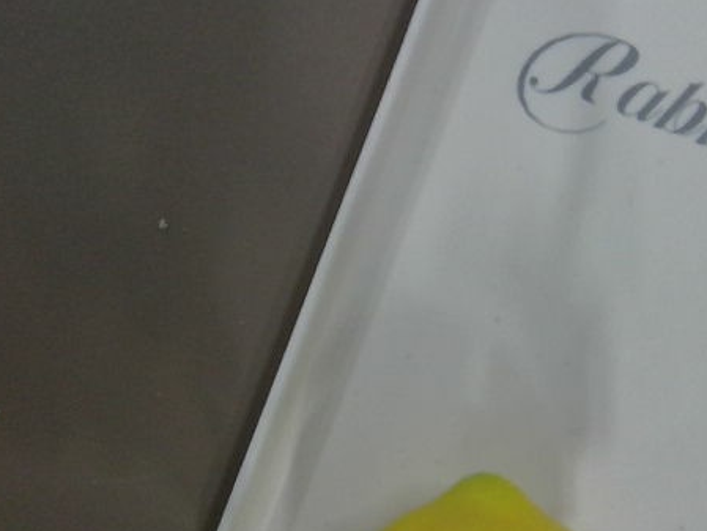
Please give distance of point (607,129) from the tray at (660,319). Report lengths in millimetres.
50 mm
How distant is point (348,188) from point (246,358)? Report lengths in millimetres.
50 mm
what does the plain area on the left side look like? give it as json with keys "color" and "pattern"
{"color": "dark grey-brown", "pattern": "plain with a tiny pale speck"}
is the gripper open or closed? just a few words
can't tell, no jaws clearly visible
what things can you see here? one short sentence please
there's a white tray-like item with fancy grey lettering and the rounded top of something yellow with a greenish tip, next to a dark grey-brown surface.
